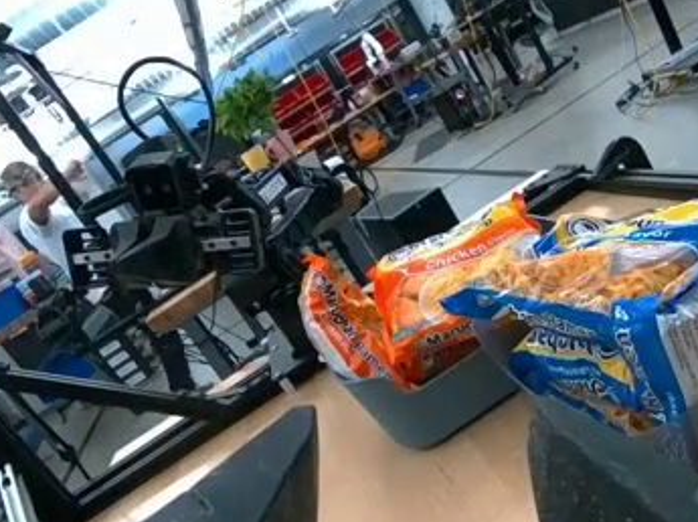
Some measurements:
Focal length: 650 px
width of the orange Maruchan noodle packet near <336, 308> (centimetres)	5
